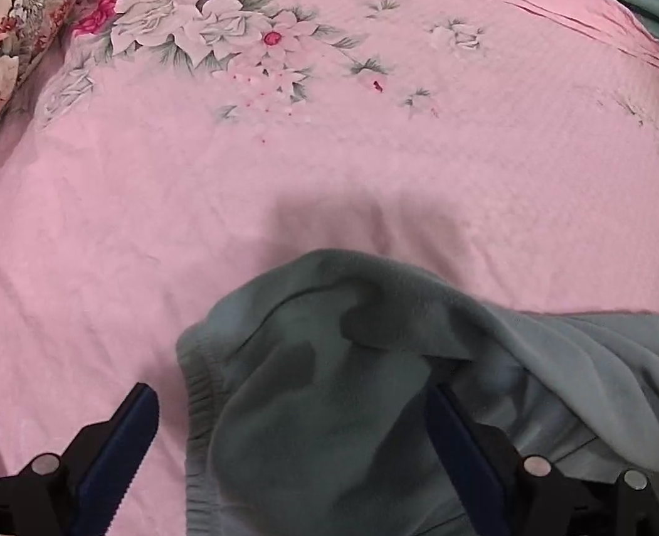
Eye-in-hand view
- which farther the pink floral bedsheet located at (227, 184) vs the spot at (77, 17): The spot at (77, 17).
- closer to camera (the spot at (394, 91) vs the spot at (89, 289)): The spot at (89, 289).
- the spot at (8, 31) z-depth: 0.192 meters.
